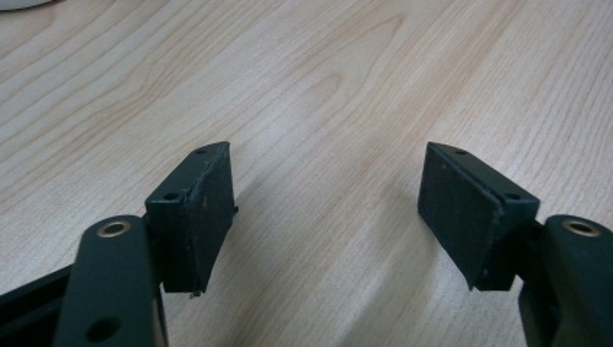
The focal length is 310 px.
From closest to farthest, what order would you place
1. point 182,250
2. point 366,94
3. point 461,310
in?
point 182,250
point 461,310
point 366,94

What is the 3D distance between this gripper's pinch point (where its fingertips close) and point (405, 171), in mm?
26

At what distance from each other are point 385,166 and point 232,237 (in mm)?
58

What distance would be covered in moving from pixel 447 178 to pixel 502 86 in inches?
3.03

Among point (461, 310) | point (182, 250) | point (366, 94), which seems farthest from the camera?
point (366, 94)

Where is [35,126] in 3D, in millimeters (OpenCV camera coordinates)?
(-103, -18, 118)

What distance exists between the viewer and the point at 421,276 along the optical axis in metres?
0.096

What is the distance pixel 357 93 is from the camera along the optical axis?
0.128 meters

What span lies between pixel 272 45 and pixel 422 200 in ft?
0.301

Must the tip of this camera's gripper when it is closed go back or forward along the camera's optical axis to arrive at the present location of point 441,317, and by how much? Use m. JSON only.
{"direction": "back", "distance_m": 0.020}

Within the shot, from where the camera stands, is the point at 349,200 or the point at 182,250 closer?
the point at 182,250

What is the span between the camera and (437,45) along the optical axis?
140 millimetres

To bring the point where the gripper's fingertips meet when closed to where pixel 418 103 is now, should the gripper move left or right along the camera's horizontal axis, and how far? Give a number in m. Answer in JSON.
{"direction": "right", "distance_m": 0.035}

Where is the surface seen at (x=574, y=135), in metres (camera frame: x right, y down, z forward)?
(0.103, -0.015, 0.120)

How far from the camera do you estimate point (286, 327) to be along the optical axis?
9.0 centimetres

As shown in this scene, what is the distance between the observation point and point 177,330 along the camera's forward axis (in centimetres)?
8.9

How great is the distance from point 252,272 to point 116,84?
0.315ft

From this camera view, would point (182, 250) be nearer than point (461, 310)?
Yes

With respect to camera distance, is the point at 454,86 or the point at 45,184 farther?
the point at 454,86

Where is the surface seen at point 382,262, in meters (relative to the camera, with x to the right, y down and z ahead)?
(0.024, 0.028, 0.098)

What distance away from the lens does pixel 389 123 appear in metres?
0.121

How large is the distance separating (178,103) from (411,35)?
10.6cm

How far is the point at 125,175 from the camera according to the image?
11.0 centimetres

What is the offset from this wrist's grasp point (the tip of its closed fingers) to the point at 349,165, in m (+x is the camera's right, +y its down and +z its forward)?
(0.005, -0.005, 0.002)

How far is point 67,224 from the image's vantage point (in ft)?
0.336

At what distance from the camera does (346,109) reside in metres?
0.124
